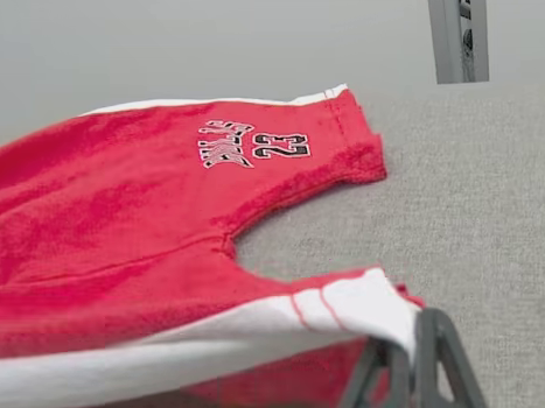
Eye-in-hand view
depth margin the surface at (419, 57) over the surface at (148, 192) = 0.388 m
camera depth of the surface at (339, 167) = 0.301 m
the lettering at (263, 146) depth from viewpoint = 0.337 m
